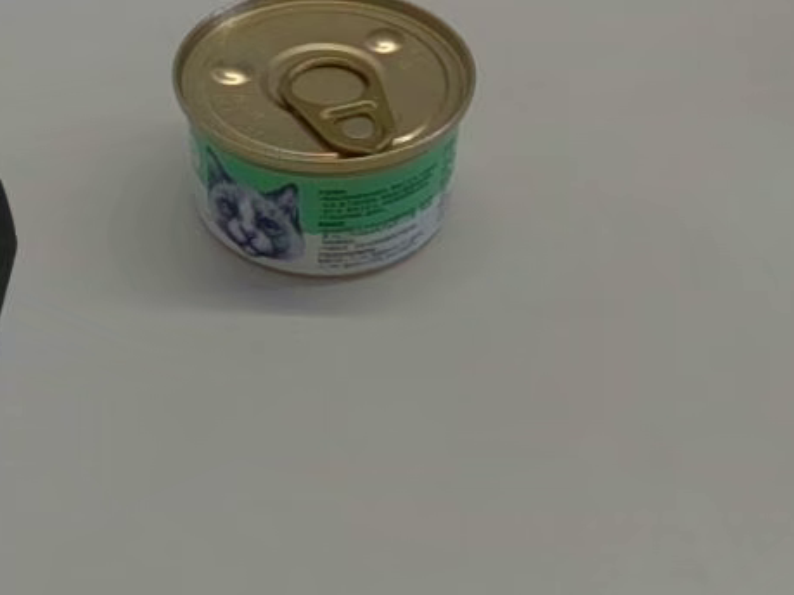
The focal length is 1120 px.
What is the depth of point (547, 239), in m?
0.257
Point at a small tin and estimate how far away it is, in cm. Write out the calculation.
Position in the image: (320, 73)
Edges: (191, 132), (455, 132)
Size in the image = 455 - 191 = 264 px
True size ≈ 5.4 cm
Depth = focal length * true size / size in the image = 1120 * 5.4 / 264 = 22.9 cm
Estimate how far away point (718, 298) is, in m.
0.244
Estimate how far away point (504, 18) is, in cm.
32.5
